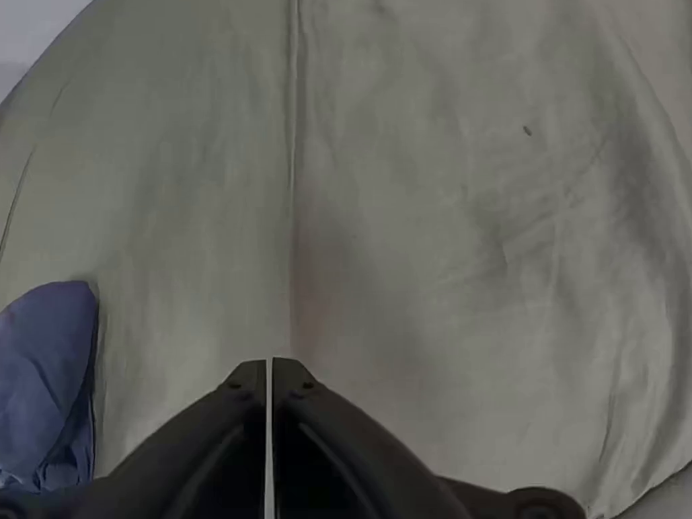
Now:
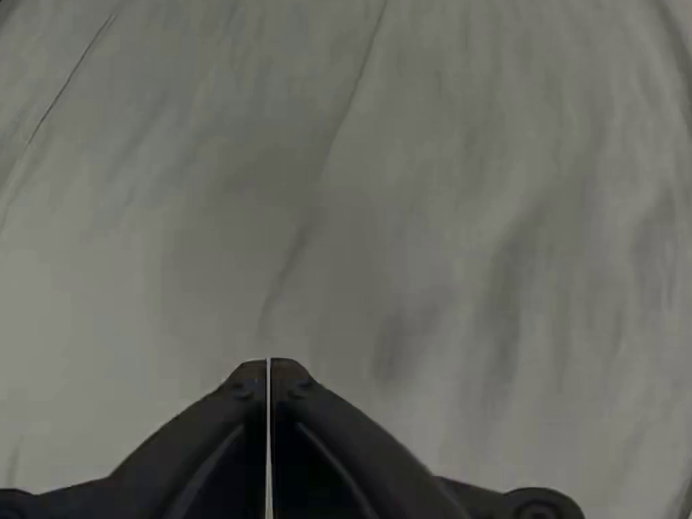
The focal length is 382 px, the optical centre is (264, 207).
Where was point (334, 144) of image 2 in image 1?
[94, 228]
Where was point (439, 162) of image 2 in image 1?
[128, 217]
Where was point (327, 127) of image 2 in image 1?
[92, 221]
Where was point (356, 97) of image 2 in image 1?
[104, 198]
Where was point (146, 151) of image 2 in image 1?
[36, 265]
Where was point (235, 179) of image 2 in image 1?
[63, 263]
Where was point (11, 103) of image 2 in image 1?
out of view
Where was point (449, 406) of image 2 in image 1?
[130, 337]
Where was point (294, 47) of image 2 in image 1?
[85, 180]
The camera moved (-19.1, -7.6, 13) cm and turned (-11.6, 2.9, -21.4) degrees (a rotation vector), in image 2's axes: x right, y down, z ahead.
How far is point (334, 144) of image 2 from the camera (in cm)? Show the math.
In image 1: (94, 228)
Lens distortion: too large to triangulate
Depth ~ 18.4 cm
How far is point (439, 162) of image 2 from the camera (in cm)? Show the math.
In image 1: (128, 217)
Lens distortion: too large to triangulate
Depth ~ 16.2 cm
